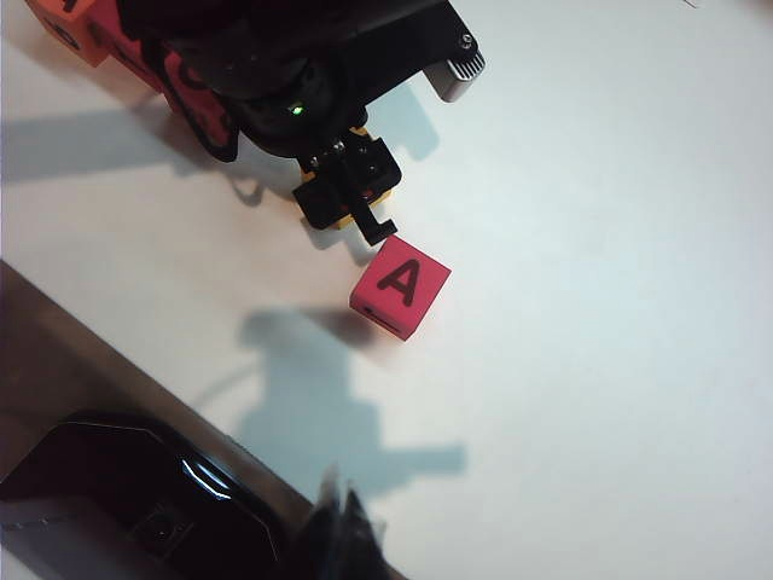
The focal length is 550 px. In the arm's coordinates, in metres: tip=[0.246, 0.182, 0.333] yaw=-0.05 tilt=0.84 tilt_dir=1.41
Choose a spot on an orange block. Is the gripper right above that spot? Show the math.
Orange block: at (65, 18)
Where the gripper would land: (331, 458)
Gap right in the image: about -0.205 m
Gap up in the image: about 0.296 m
Image right, in the arm's axes = (cos(yaw), sin(yaw)) = (cos(-0.05), sin(-0.05)) = (0.999, -0.050)
Image up, in the arm's axes = (-sin(yaw), cos(yaw)) = (0.050, 0.999)
Move = gap right * image right + gap up * image up = -0.205 * (0.999, -0.050) + 0.296 * (0.050, 0.999) = (-0.190, 0.306) m
Goal = tip + move = (0.246, 0.182) + (-0.190, 0.306) = (0.056, 0.488) m
Distance to move = sqrt((-0.190)^2 + 0.306^2) = 0.360 m
Lined up (within 0.02 m)? 0.360 >= 0.02, so no
